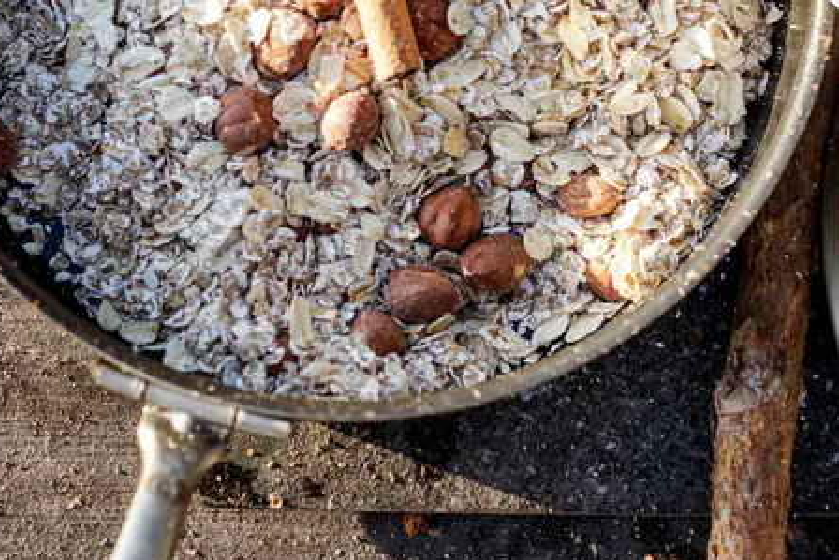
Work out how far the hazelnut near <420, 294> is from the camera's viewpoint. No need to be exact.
The camera is 35 centimetres from the hazelnut near <420, 294>.
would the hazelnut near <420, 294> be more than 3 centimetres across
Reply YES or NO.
NO
